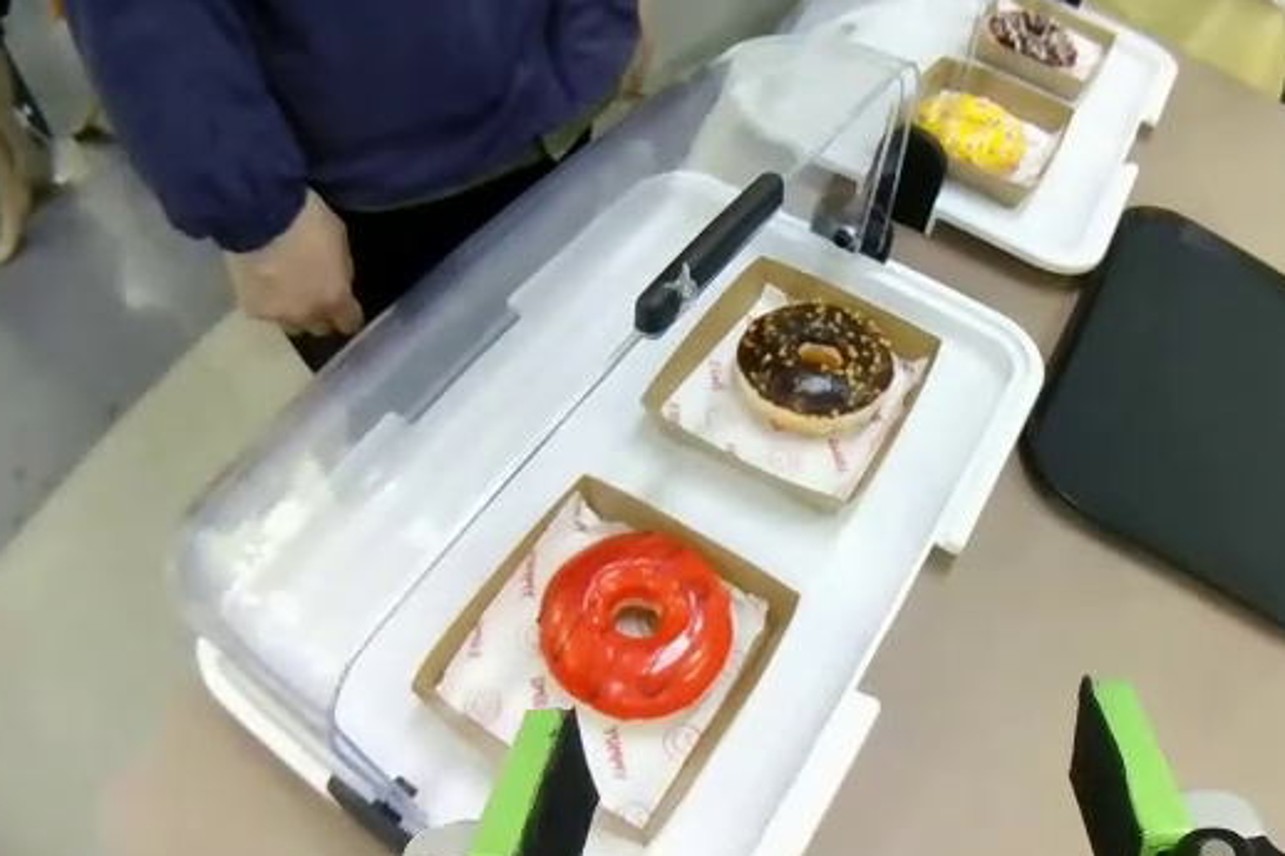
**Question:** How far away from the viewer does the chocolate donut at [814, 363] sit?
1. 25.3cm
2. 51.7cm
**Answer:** 2

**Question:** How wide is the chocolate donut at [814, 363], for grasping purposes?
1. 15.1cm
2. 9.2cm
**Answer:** 2

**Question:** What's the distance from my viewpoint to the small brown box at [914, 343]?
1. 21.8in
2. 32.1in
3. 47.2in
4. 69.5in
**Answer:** 1

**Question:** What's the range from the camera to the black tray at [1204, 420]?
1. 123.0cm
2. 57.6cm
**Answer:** 2

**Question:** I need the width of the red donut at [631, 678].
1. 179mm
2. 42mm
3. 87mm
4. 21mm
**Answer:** 3

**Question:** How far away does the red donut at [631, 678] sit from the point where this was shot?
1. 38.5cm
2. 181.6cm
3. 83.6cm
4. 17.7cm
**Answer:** 1

